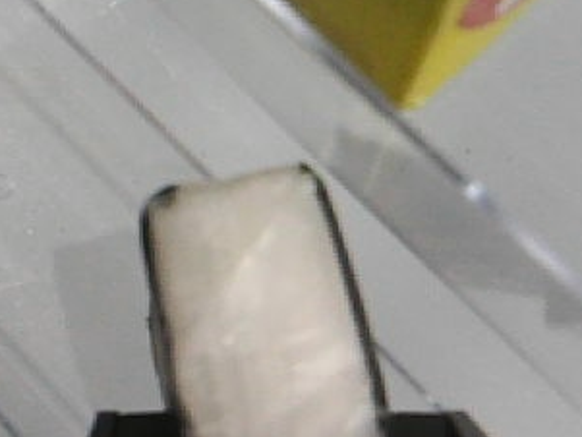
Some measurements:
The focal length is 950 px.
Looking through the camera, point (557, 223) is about 11.0 in away.
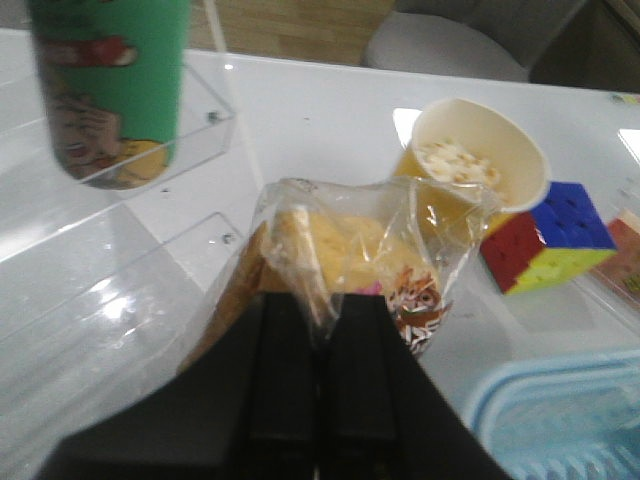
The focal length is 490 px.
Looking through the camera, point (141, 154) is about 9.8 in away.
